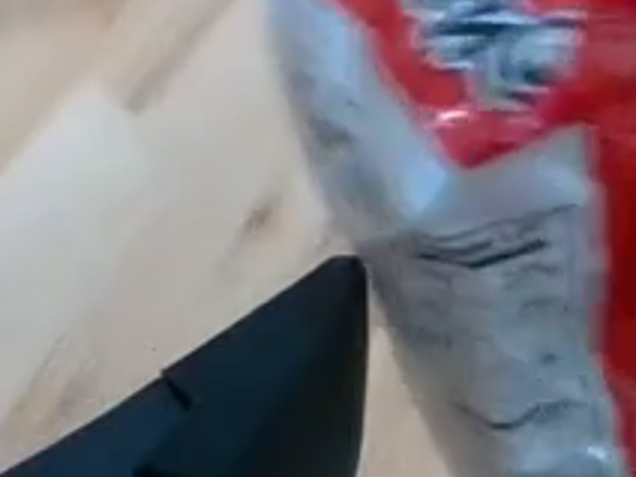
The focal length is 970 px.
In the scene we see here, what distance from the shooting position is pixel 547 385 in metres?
0.10

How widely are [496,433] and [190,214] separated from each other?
230 millimetres

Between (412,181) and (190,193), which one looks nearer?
(412,181)

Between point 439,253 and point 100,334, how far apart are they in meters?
0.22

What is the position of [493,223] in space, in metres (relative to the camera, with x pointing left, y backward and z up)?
(-0.018, -0.096, 0.002)

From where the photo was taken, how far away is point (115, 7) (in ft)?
1.09

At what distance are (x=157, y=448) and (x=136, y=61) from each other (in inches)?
10.98

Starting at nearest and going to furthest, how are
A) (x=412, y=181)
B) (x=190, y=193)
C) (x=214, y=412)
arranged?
(x=214, y=412)
(x=412, y=181)
(x=190, y=193)

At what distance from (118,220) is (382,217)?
8.95 inches

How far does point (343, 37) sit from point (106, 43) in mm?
248

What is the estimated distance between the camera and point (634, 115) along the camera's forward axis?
3.83 inches

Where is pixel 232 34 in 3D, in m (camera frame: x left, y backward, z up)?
(0.030, -0.356, 0.075)

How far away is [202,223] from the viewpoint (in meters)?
0.33

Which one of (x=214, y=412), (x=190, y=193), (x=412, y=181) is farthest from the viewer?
(x=190, y=193)

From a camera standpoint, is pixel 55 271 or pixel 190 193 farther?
pixel 190 193

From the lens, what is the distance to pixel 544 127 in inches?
3.72

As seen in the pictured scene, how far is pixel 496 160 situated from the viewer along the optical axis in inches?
3.69

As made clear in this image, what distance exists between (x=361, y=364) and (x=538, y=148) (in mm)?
27

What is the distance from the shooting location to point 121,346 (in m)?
0.30

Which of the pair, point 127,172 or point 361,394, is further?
point 127,172

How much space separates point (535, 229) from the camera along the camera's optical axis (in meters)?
0.10

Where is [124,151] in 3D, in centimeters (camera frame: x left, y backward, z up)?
(6.1, -32.1, 2.9)

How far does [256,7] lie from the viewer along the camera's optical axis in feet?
1.20
